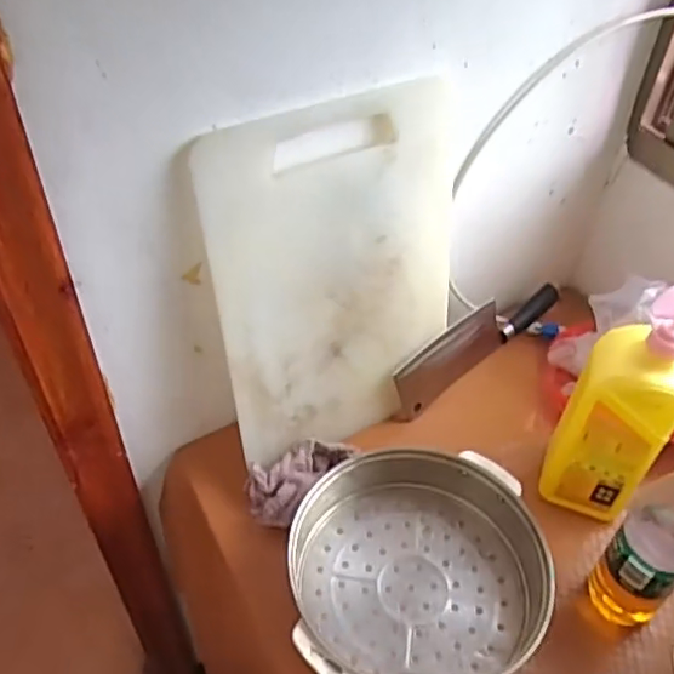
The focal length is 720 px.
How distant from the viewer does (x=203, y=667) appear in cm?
111.1

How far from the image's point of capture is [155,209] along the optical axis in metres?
0.59

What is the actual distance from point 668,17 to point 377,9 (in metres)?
0.35

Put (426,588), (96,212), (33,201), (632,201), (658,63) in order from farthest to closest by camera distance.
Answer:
1. (632,201)
2. (658,63)
3. (426,588)
4. (96,212)
5. (33,201)

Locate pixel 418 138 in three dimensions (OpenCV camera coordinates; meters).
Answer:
(0.076, -0.183, 0.663)

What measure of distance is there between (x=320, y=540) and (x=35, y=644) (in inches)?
36.51

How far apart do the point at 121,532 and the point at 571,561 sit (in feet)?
1.61

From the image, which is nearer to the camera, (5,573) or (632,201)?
(632,201)

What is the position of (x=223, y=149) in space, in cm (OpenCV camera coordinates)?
(-8.9, -14.8, 56.6)

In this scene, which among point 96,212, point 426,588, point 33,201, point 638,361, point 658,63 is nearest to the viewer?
point 33,201

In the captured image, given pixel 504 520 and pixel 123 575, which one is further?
pixel 123 575

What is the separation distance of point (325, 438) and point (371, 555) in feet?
0.44

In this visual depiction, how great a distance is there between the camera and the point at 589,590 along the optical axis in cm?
69.6

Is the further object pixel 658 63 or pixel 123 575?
pixel 123 575

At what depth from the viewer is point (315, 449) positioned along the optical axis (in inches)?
30.17

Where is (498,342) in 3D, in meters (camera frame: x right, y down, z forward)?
(0.202, 0.007, 0.895)

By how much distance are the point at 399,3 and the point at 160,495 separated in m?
0.58

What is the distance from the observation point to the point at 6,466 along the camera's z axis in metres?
1.65

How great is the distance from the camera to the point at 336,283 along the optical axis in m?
0.69

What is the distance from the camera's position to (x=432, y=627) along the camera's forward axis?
67.0 centimetres

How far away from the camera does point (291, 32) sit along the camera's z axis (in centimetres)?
56.1

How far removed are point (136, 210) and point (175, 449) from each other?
31.4cm

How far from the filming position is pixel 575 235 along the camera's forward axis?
0.95 m
